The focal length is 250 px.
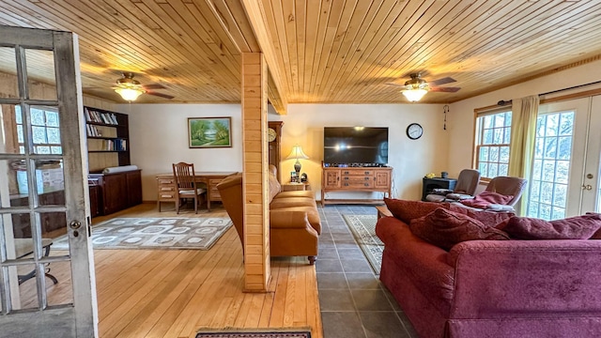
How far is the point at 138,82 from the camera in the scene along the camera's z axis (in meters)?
3.69

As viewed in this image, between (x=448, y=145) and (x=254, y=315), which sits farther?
(x=448, y=145)

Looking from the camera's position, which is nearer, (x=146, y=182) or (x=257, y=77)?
(x=257, y=77)

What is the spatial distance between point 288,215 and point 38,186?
1920mm

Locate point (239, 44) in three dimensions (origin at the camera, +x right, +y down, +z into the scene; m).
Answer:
(-0.48, -0.99, 1.96)

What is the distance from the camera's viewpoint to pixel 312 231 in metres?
2.74

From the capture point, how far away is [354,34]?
2.36 metres

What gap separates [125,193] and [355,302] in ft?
17.5

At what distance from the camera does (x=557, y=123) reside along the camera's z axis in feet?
11.4

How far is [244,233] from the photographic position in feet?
7.34

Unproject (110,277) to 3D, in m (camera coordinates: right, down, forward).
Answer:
(-1.97, 1.12, 2.56)

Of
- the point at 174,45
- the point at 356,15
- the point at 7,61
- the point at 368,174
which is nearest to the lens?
the point at 7,61

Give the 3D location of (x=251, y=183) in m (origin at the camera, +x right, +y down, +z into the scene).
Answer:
(-0.44, 0.13, 2.21)

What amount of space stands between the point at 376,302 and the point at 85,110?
5649 millimetres

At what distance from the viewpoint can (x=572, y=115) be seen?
3279mm

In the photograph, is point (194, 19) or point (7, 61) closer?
point (7, 61)

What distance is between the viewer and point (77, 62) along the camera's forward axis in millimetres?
1468

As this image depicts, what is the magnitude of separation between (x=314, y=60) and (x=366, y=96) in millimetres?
2351

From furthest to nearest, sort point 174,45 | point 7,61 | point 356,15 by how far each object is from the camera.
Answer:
point 174,45 > point 356,15 > point 7,61

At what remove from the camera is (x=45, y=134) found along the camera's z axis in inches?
58.1

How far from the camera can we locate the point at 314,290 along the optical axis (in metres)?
2.30

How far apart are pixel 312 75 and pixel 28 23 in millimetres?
2989

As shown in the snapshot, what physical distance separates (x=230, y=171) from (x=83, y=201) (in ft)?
14.3
